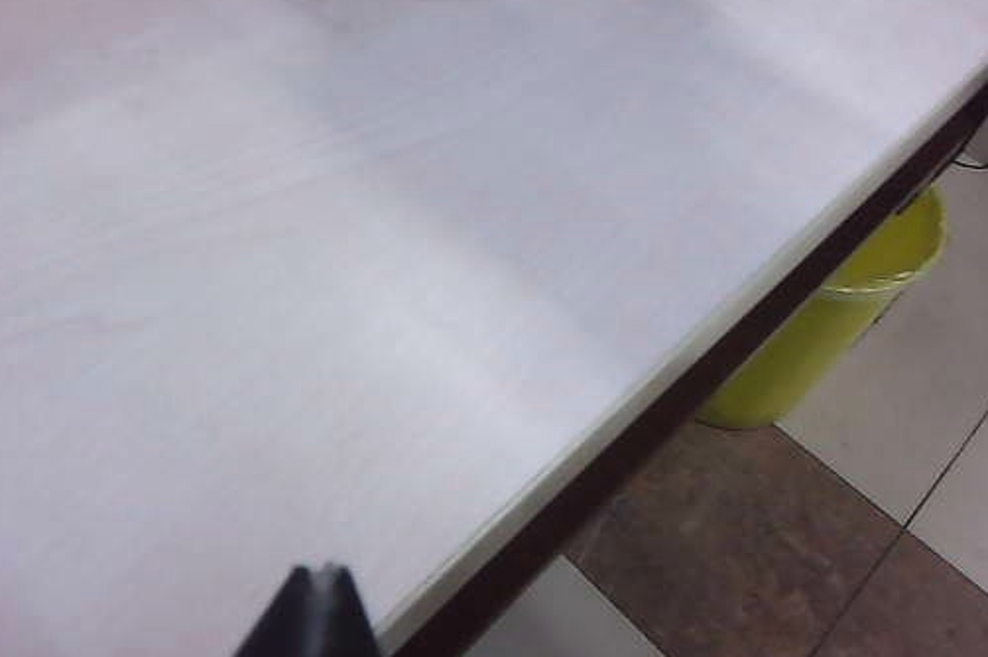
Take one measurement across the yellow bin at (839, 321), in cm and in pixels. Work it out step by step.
True size ≈ 31.3 cm
Edge pixels: (727, 428), (944, 208)
Size in the image = √((944 - 727)² + (428 - 208)²) = 309 px
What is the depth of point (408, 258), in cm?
21.2
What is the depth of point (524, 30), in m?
0.27
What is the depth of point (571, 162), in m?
0.24
